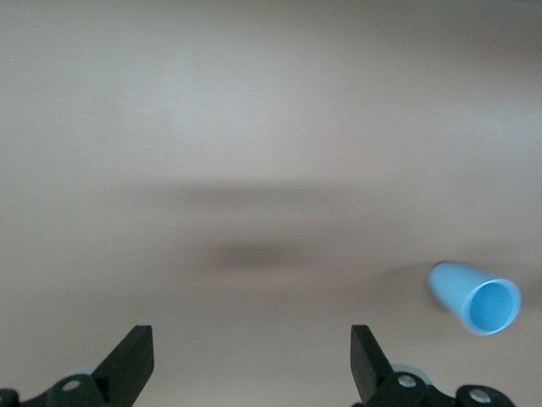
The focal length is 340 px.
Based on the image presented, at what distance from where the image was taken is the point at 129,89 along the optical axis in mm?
423

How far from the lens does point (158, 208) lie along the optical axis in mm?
458

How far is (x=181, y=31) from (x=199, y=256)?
0.30m

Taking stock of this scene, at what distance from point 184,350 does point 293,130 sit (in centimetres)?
36.4

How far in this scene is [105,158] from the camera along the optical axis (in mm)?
436

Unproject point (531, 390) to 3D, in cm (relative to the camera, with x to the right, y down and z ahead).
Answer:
(48.7, 35.1, 62.0)

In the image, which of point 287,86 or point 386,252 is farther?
point 386,252

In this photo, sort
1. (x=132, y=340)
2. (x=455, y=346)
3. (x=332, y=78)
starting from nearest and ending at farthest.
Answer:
(x=132, y=340), (x=332, y=78), (x=455, y=346)

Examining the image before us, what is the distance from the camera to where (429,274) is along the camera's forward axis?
0.54 metres

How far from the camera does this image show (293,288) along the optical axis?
1.672 ft

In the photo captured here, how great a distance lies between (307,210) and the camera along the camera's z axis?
48.7cm

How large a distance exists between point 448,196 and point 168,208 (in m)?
0.42

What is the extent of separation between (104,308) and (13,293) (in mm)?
118

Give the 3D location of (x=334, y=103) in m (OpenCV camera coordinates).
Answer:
(0.087, -0.137, 0.460)

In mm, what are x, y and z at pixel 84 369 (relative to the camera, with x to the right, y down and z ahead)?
(-273, 243, 488)

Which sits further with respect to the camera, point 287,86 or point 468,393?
point 287,86

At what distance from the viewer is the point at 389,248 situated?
1.699 ft

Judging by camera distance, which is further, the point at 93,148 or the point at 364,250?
the point at 364,250

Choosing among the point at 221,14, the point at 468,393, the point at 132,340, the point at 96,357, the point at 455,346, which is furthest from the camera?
the point at 455,346

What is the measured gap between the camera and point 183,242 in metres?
0.47

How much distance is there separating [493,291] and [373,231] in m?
0.19

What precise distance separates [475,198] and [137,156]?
1.661 ft

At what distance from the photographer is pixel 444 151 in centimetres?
49.6
